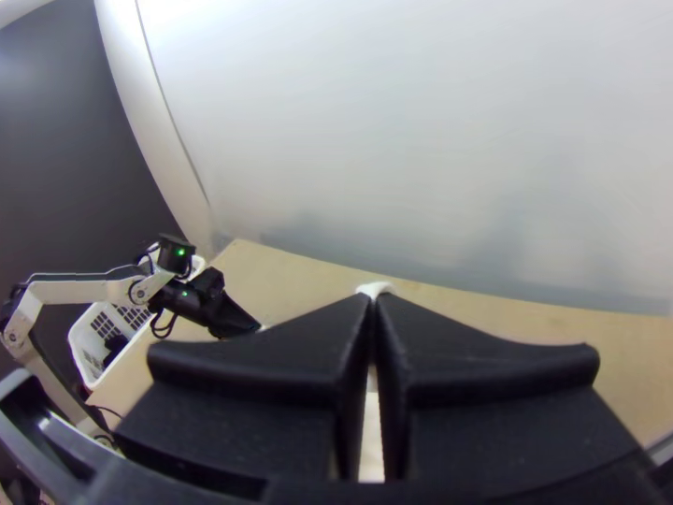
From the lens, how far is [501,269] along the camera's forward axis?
2.190 ft

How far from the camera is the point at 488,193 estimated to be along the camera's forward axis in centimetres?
56.6

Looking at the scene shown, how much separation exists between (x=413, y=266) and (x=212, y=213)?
91.0 centimetres

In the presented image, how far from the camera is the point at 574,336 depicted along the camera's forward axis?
434 mm

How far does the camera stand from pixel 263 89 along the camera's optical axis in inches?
27.81

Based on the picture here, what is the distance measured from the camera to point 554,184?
0.47m

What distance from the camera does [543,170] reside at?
470mm

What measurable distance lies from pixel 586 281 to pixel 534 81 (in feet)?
1.48

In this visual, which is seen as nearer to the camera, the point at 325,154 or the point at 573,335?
the point at 573,335

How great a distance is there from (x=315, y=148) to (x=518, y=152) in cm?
46.2

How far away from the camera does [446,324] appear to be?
0.07 m

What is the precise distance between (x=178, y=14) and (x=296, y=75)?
1.689 ft

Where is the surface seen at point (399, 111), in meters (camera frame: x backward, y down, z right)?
(-0.560, -0.267, 0.117)

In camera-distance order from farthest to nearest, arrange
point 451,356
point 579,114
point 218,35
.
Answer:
point 218,35 → point 579,114 → point 451,356

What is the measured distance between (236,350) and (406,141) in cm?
61.5

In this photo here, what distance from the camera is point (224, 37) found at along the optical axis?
0.66m

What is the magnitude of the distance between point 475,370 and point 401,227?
2.406ft

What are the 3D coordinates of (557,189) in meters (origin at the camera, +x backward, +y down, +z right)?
(-0.474, -0.106, 0.399)

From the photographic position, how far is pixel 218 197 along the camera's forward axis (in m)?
1.19

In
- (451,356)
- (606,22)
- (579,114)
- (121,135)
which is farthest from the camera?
(121,135)

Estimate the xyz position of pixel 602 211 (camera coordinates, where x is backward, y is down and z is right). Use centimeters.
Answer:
(-44.0, -6.1, 48.8)

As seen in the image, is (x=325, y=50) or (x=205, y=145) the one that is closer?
(x=325, y=50)

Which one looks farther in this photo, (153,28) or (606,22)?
(153,28)
